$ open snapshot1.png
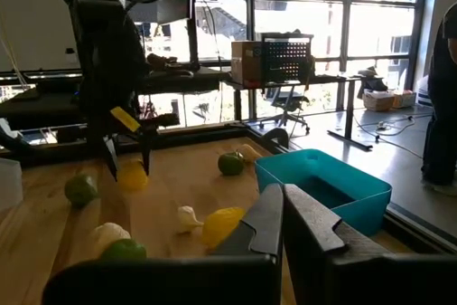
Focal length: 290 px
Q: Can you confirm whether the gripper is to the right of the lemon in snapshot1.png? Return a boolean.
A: True
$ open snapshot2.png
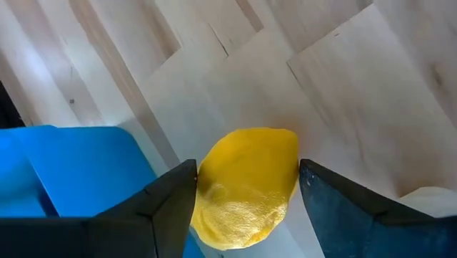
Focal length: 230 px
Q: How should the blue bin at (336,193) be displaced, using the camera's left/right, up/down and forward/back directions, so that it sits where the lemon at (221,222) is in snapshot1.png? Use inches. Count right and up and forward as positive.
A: [-7, -1, -5]
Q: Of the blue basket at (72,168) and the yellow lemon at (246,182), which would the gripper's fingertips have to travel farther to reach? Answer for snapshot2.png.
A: blue basket
